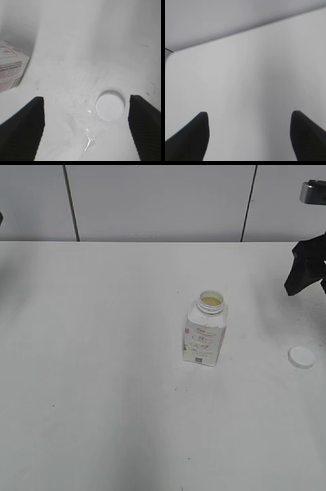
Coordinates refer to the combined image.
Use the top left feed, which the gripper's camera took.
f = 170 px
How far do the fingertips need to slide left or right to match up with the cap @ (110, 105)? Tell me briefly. Close to 3.4 cm to the right.
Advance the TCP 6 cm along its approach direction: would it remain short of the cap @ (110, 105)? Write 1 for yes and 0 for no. 1
